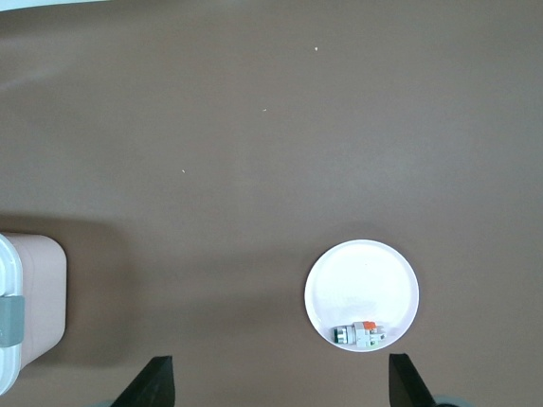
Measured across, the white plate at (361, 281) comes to 18.3 cm.
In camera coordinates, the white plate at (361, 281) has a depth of 60.6 cm.
